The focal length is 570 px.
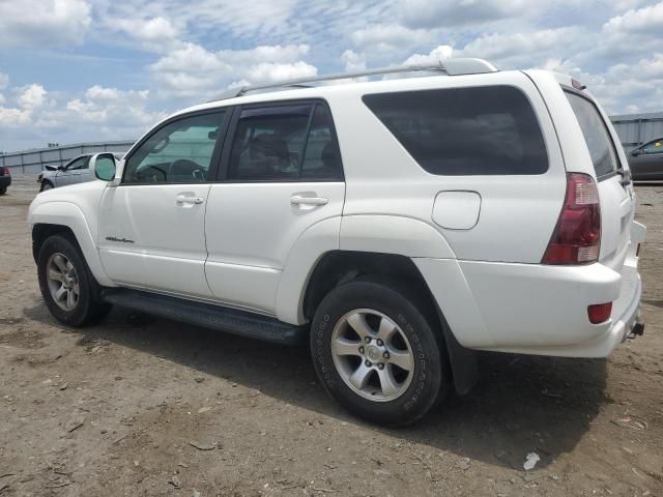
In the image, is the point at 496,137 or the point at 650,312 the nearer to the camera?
the point at 496,137

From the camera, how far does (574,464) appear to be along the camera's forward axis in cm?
282

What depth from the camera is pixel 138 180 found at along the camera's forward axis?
4.38 metres

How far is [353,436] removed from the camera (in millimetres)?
3143

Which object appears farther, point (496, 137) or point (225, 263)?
point (225, 263)

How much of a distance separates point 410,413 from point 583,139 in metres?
1.63

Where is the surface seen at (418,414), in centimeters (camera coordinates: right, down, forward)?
(46, 88, 305)

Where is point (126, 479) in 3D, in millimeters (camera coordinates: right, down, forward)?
(-995, 1125, 2793)

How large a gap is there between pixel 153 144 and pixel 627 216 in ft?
10.8

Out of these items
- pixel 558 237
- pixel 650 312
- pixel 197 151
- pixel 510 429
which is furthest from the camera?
pixel 650 312

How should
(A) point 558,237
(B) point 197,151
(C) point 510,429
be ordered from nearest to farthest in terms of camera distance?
(A) point 558,237
(C) point 510,429
(B) point 197,151

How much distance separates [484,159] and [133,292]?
3.05 m

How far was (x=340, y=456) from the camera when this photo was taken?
296 cm

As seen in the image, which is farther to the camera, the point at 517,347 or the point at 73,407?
the point at 73,407

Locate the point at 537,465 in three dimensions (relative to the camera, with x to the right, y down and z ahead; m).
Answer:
(1.01, 1.07, 2.82)

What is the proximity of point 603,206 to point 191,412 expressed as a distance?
8.41 feet

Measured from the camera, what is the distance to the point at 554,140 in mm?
2633

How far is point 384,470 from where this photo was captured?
9.24 ft

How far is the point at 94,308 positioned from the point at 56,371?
86cm

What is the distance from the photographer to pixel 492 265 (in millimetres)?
2689

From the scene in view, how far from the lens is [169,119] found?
14.1ft

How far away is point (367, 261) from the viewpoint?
10.5 ft

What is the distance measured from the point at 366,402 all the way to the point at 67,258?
10.0 ft
